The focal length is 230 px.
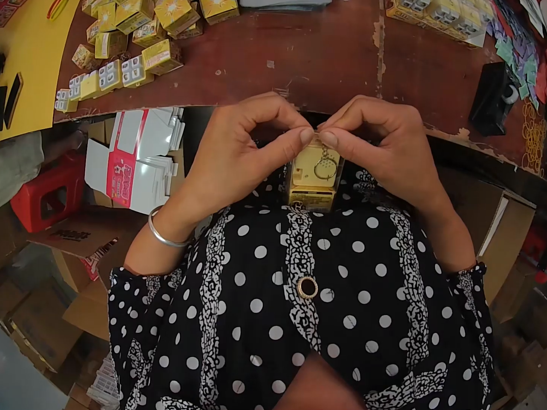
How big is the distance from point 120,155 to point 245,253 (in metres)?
0.83

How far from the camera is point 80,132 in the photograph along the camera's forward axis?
2.833 feet

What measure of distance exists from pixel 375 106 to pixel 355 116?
2.1 cm

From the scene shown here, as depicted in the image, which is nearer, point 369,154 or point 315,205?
point 369,154

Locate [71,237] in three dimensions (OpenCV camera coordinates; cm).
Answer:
(-82.6, 13.0, 67.8)

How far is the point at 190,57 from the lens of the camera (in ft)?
0.97

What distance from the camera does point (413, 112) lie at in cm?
15.5

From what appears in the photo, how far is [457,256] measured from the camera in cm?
22.7

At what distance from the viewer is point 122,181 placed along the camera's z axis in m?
0.78

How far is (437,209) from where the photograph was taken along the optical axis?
7.66 inches

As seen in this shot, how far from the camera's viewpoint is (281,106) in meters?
0.18

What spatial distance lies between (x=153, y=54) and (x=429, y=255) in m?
0.41

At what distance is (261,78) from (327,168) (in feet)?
0.59

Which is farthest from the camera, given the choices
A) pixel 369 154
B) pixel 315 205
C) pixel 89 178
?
pixel 89 178

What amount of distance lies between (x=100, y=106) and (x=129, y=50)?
11.3 centimetres

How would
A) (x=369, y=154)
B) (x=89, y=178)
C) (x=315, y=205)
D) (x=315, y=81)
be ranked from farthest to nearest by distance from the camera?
(x=89, y=178) > (x=315, y=81) > (x=315, y=205) > (x=369, y=154)

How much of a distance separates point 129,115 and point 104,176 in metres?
0.29

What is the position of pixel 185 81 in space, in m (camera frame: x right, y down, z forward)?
(-0.138, -0.190, 0.307)

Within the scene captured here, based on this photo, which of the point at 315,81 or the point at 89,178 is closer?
the point at 315,81

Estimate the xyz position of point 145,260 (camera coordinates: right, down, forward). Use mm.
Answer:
(-174, 74, 276)

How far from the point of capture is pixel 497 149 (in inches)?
12.10

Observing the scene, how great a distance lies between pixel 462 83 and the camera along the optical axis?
27.6 centimetres
